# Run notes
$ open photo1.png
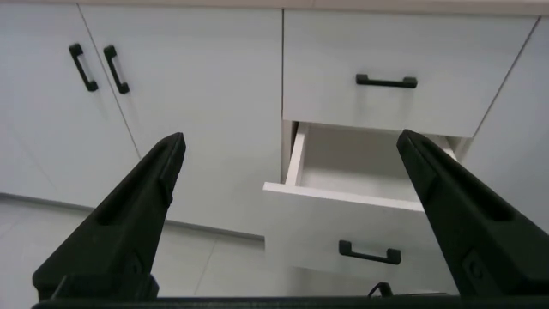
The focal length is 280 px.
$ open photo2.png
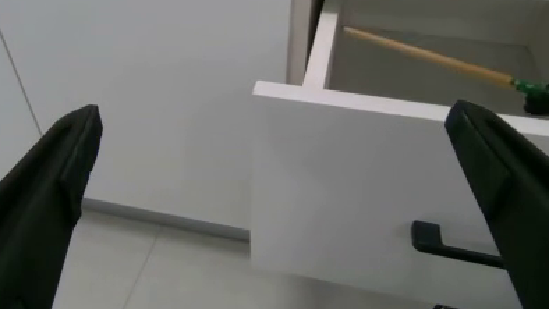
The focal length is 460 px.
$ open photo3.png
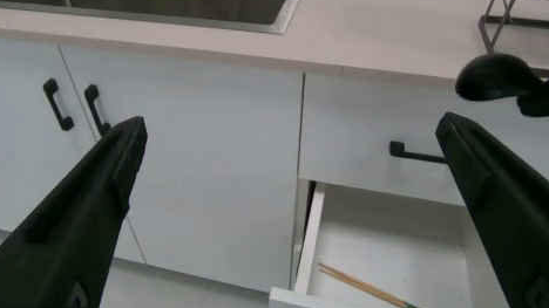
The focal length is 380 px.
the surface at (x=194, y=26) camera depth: 57.5 cm
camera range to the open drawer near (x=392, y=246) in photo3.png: 77.6 cm
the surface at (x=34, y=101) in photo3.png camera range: 68.0 cm
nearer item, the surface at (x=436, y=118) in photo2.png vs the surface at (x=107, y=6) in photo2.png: the surface at (x=436, y=118) in photo2.png
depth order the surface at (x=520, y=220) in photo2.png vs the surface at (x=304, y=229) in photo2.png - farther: the surface at (x=304, y=229) in photo2.png
